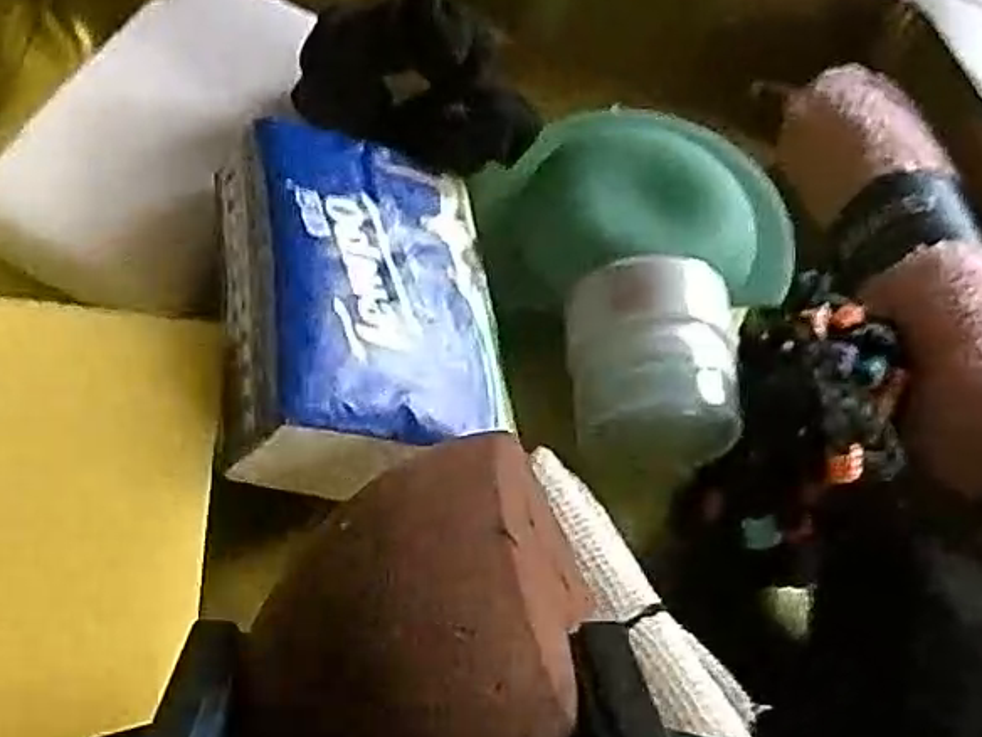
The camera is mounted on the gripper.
the way the white sponge has to move sideways to be horizontally centred in the shot: right.
Relative to the white sponge, the blue tissue pack is on the right in the image.
Which way the white sponge moves to reach the black scrunchie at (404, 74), left or right in the image: right.
In image terms, the vertical direction the white sponge must move to reach the blue tissue pack is down.
Vertical direction in the photo, the black scrunchie to the blue tissue pack: down.
